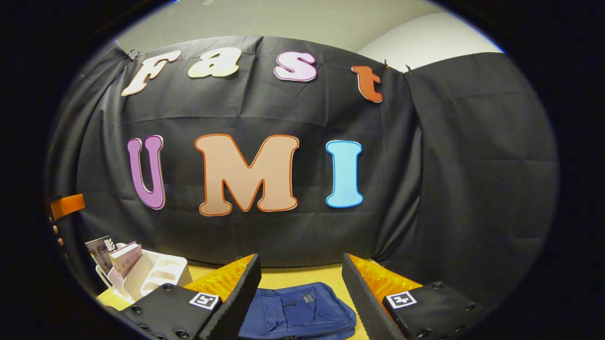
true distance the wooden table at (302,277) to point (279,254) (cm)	15.2
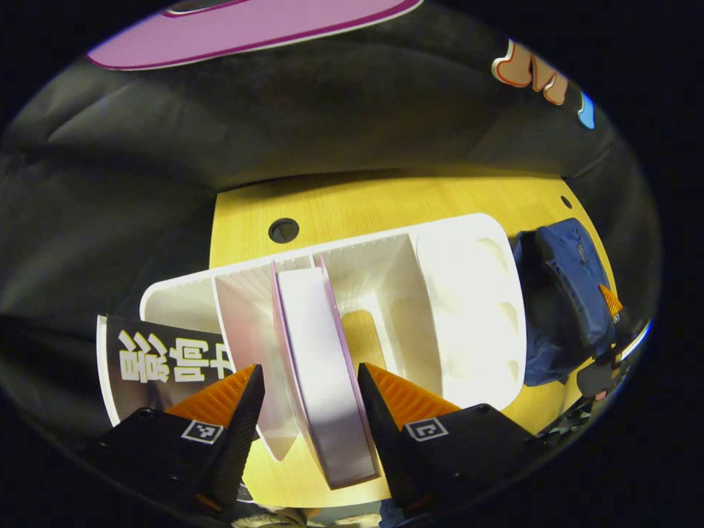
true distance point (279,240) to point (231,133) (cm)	22.0
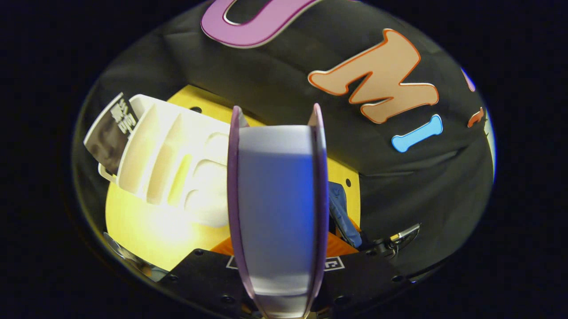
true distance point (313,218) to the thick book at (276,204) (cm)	2.0
